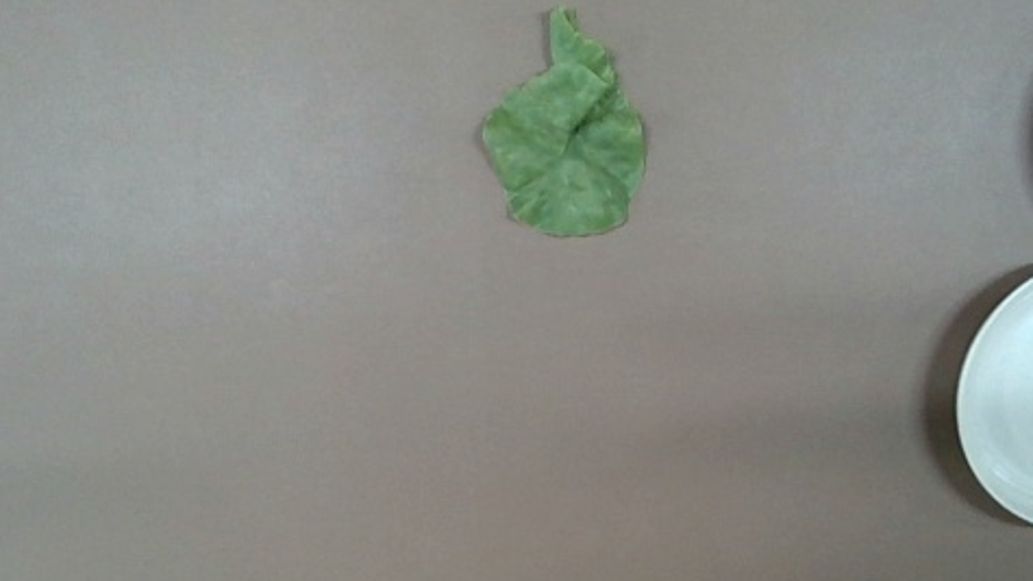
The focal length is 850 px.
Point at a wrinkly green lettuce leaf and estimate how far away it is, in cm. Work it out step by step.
Pixel: (566, 142)
Edge pixels: (490, 154), (627, 103)
Size in the image = sqrt((627 - 490)^2 + (154 - 103)^2) = 146 px
Physical size ≈ 9.9 cm
Distance = focal length * physical size / size in the image = 850 * 9.9 / 146 = 57.6 cm
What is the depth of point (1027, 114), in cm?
57.9
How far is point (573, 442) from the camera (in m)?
0.615
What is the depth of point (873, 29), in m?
0.571
